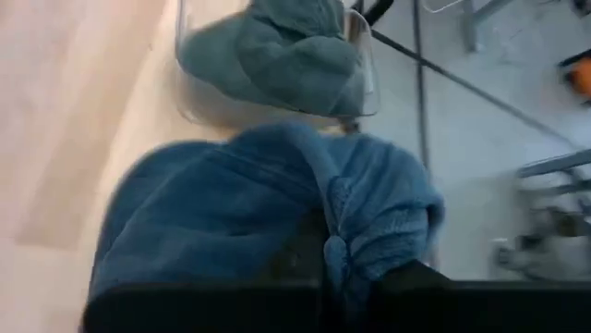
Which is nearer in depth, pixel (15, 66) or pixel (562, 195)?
pixel (15, 66)

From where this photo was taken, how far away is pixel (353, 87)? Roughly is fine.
about 0.3 m

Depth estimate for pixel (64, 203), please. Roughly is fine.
about 0.3 m

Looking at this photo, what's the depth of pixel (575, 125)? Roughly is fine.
about 2.9 m

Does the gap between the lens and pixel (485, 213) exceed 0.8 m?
yes

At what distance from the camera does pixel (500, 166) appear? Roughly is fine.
about 2.1 m

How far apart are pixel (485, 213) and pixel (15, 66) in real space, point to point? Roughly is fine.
about 2.2 m

